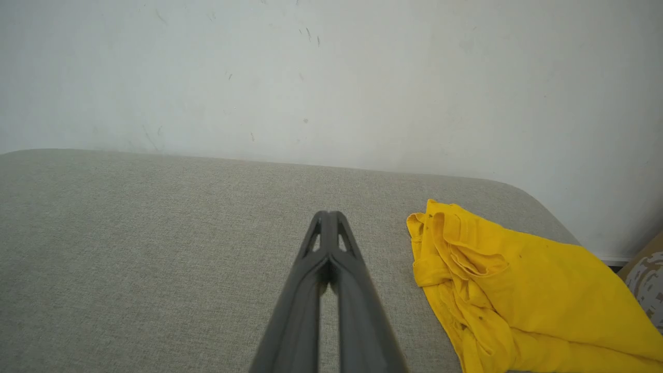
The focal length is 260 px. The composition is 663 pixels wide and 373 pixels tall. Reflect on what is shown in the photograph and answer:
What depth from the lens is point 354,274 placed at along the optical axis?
0.234ft

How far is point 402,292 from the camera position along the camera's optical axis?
0.249 meters

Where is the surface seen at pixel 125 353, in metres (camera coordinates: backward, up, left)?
(-0.190, -0.132, 0.159)

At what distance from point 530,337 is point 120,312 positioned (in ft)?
1.158

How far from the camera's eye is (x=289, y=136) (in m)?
0.581

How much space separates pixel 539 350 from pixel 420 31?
0.475 metres

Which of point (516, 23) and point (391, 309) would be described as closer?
point (391, 309)

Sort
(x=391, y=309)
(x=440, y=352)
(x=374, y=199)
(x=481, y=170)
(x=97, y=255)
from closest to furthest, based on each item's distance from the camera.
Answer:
(x=440, y=352) < (x=391, y=309) < (x=97, y=255) < (x=374, y=199) < (x=481, y=170)

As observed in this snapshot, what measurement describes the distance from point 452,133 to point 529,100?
0.150 m

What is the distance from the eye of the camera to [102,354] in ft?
0.620

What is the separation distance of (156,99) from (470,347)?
0.696 meters

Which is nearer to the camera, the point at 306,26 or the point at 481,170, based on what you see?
the point at 306,26

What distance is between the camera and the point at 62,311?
210mm

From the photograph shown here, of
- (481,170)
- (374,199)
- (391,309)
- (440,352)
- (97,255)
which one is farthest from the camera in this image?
(481,170)

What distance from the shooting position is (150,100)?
1.857ft

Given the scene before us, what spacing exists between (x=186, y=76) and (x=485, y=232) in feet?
1.970

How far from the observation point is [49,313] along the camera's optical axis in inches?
8.16

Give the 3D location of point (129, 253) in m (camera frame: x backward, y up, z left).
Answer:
(-0.262, -0.072, 0.210)

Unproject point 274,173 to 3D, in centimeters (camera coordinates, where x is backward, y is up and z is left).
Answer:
(-43.2, 1.8, 9.4)

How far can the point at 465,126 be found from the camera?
1.736 feet

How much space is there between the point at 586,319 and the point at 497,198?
224 mm

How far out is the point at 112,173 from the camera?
408 millimetres
